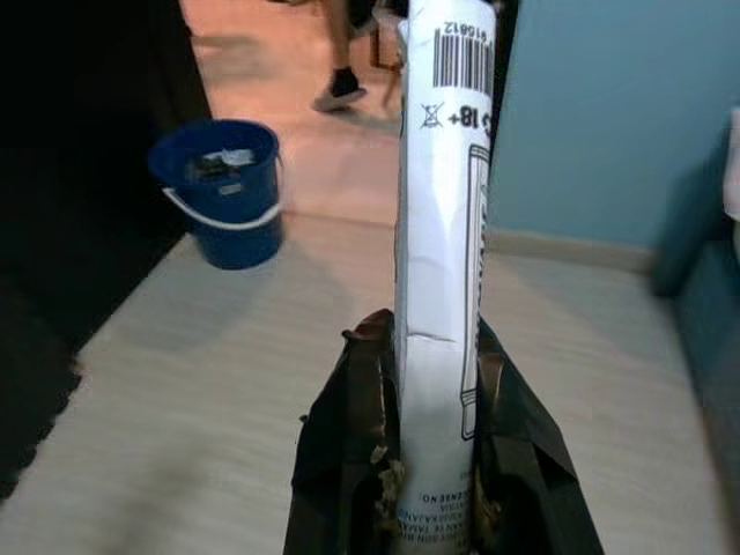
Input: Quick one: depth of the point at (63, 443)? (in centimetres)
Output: 88
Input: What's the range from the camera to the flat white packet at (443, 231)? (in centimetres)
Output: 7
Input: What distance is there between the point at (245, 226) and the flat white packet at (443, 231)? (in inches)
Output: 41
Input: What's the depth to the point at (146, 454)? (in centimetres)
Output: 86
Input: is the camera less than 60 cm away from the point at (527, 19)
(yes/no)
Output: No
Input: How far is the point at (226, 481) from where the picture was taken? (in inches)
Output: 33
